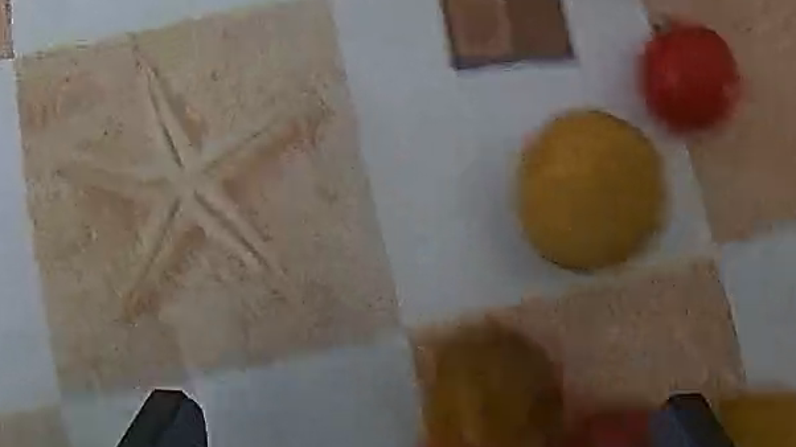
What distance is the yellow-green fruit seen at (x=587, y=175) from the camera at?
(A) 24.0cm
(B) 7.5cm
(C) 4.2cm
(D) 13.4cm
(D) 13.4cm
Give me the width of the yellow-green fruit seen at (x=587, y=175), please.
2.6cm
